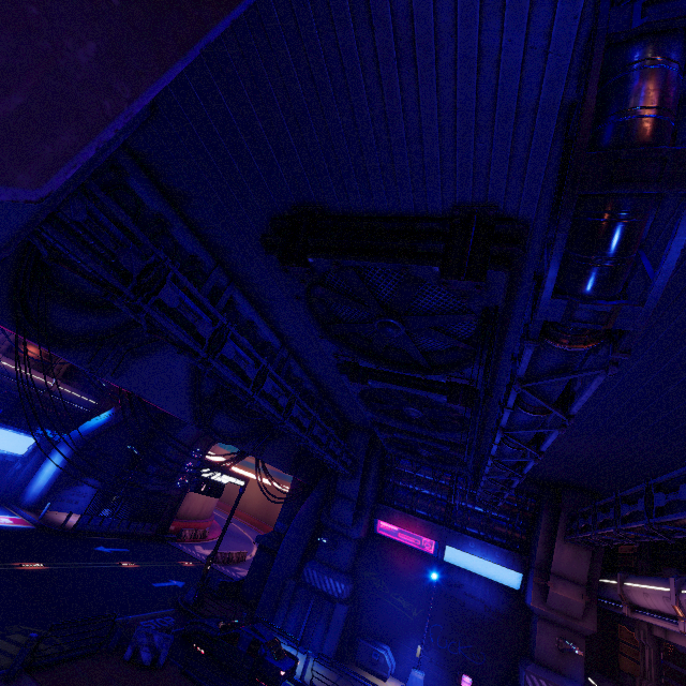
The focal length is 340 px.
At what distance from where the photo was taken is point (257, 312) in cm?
1312

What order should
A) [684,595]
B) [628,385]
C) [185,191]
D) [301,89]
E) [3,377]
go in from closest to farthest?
[301,89]
[185,191]
[628,385]
[684,595]
[3,377]

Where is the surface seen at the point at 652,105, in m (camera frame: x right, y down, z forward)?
(2.85, -2.19, 3.16)

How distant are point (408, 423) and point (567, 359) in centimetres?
1141

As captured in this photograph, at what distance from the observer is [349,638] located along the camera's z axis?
22.0m

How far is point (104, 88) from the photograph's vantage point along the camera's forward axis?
2082 mm

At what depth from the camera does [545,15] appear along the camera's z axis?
3.85 m

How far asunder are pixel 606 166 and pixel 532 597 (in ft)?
75.3

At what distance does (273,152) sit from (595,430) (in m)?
13.4

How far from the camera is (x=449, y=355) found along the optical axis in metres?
9.58

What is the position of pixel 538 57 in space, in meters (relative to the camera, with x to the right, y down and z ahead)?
(2.37, -3.47, 4.16)

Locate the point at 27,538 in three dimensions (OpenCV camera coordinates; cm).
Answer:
(-1884, 1167, 2047)

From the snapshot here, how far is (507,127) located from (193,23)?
427cm

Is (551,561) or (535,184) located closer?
(535,184)

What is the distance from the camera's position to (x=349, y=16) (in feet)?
14.6

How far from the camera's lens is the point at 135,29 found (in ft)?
7.18

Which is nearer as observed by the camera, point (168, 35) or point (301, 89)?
point (168, 35)

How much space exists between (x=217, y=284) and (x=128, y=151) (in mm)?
4354

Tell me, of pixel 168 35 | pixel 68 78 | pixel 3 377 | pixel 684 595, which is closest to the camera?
pixel 68 78

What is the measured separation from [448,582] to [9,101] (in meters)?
27.9

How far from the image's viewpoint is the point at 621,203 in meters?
3.37

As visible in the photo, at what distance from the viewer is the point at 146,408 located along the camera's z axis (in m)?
12.3

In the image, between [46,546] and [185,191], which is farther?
[46,546]
